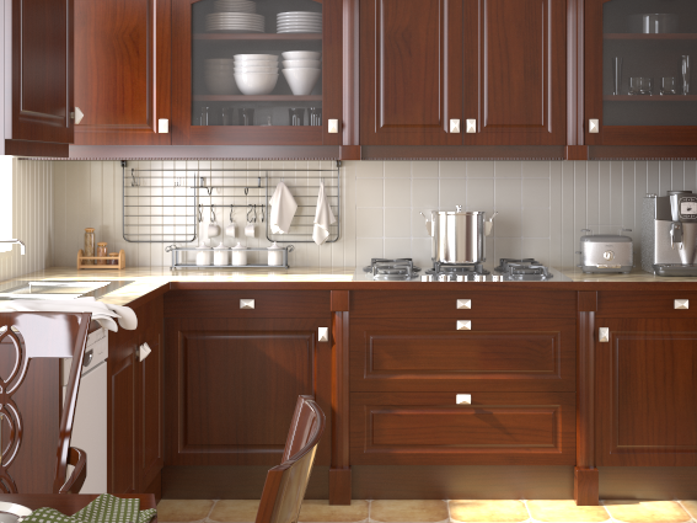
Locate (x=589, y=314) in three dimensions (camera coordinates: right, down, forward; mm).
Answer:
(878, 191, 3961)

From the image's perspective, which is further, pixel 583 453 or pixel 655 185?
pixel 655 185

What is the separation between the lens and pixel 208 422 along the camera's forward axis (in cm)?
407

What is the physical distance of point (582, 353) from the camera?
398 cm

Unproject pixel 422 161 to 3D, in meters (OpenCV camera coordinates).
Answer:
(0.31, -0.42, 4.54)

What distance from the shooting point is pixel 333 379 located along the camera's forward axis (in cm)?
403

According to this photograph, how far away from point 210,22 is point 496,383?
172 cm

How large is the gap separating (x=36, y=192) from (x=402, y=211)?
1488 millimetres

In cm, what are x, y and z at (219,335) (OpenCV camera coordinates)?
(-47, 27, 405)

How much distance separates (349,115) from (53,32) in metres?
1.28

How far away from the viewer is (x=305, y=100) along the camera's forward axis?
13.4 feet

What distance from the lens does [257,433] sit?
13.4 ft

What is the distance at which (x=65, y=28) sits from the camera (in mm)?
3226

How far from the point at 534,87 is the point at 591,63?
0.78 feet

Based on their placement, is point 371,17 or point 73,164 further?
point 73,164

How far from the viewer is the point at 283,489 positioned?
1062 millimetres

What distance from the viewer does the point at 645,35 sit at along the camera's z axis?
13.2 ft

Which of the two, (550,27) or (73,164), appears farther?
(73,164)

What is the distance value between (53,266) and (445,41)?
190 centimetres

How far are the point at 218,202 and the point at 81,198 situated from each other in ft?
1.89

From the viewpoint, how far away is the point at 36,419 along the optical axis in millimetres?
2811
